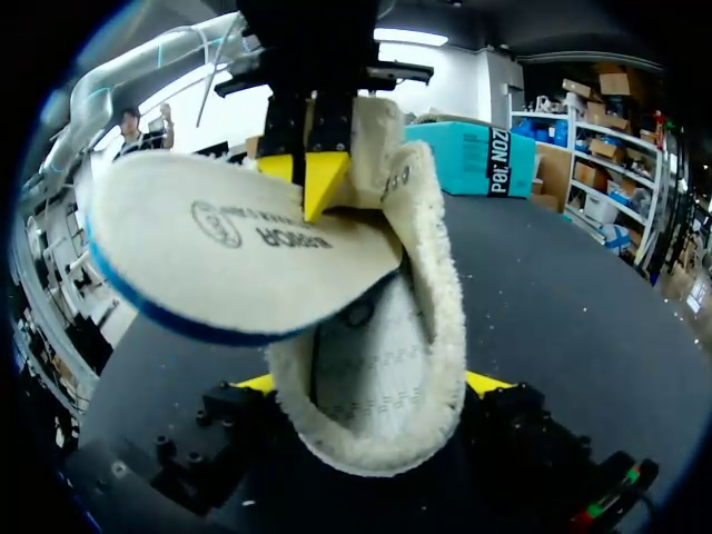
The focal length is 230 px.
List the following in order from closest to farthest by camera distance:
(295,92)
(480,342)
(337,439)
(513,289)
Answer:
1. (337,439)
2. (295,92)
3. (480,342)
4. (513,289)

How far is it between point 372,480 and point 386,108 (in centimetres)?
18.4

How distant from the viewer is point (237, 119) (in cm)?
214.8

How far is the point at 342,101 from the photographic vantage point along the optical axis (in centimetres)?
9.6

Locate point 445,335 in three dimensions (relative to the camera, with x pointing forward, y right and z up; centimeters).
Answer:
(7.6, 2.5, -1.7)

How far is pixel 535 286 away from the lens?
0.552ft

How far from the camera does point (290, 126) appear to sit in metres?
0.103

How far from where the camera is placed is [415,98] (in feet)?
8.212

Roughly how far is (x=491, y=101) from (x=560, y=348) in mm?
4048

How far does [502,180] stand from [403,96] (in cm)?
319.7

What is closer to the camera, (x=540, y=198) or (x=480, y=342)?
(x=480, y=342)

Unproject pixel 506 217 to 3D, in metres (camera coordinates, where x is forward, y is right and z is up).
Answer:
(0.313, 0.212, 0.105)

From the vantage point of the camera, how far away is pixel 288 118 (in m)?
0.099

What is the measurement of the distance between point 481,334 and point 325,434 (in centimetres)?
11.1

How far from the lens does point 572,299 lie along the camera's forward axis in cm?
14.9

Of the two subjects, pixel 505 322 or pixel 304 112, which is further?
pixel 505 322

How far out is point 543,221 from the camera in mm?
307
